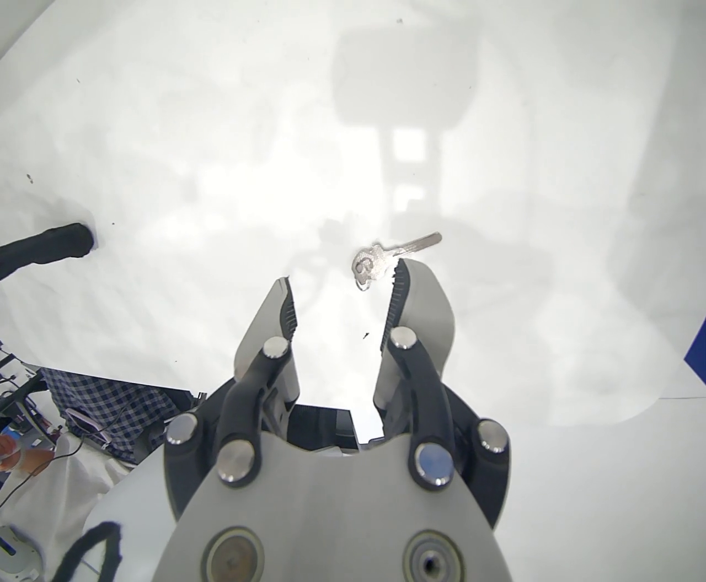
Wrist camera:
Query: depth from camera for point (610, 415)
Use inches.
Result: 8.0 in
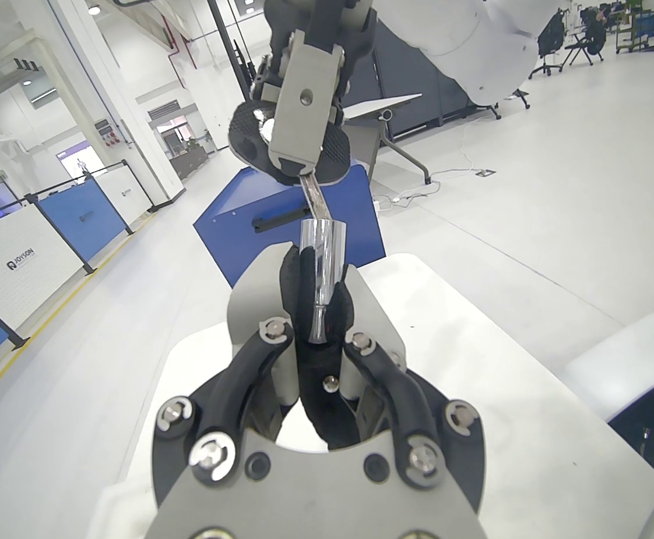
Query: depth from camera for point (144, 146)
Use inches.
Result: 197.9 in
